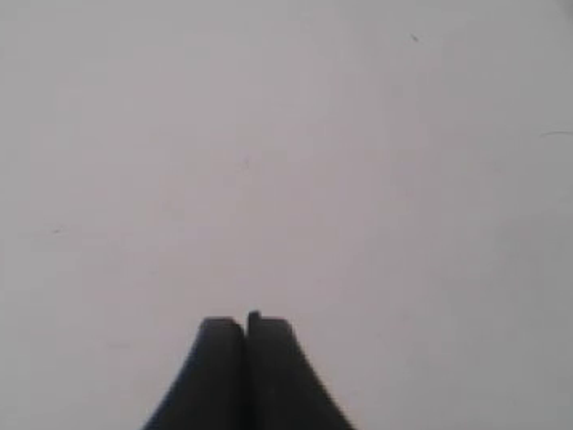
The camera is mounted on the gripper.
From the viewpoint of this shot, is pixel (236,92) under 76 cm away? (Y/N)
Y
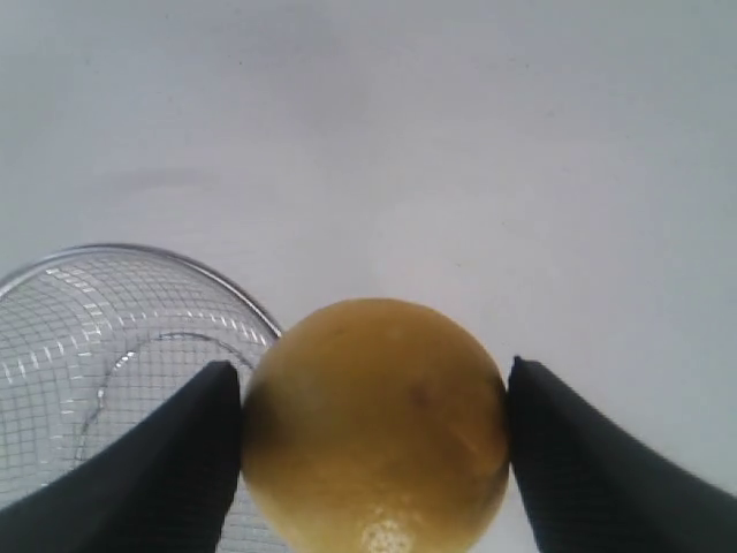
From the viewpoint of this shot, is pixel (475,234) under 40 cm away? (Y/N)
Y
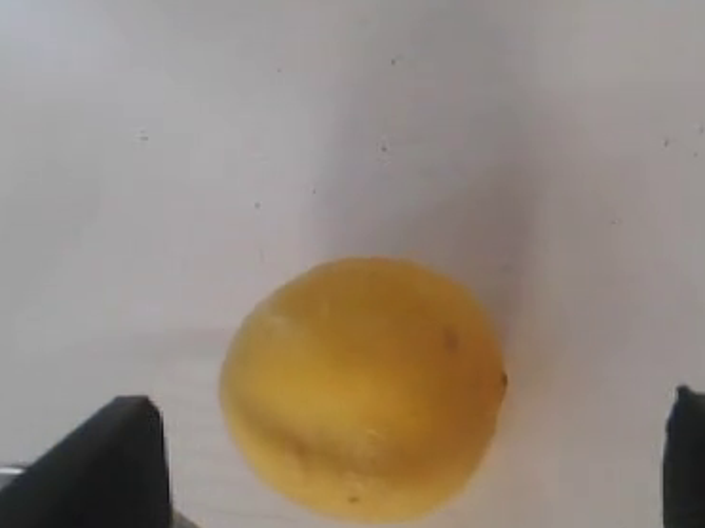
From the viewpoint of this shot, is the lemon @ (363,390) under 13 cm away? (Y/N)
N
